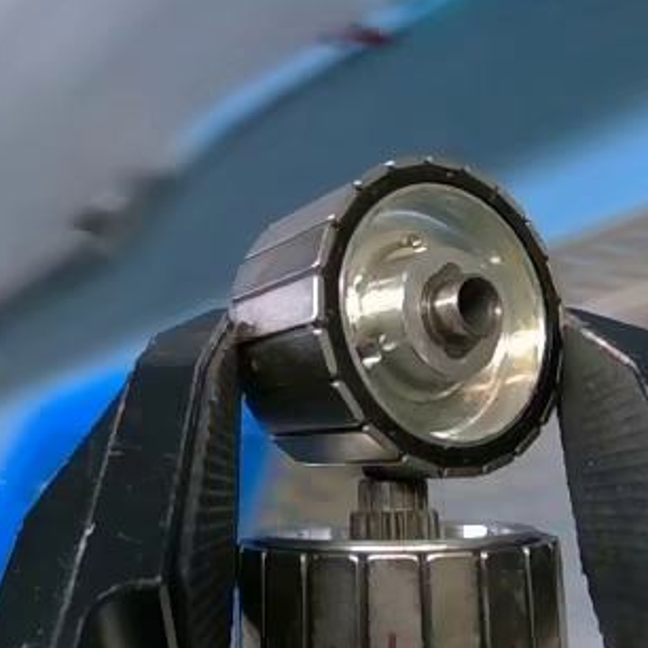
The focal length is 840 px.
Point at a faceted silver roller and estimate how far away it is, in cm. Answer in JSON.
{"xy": [399, 308], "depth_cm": 9.5}
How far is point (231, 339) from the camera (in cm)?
9.6
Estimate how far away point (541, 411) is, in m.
0.10
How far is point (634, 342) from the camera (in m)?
0.09
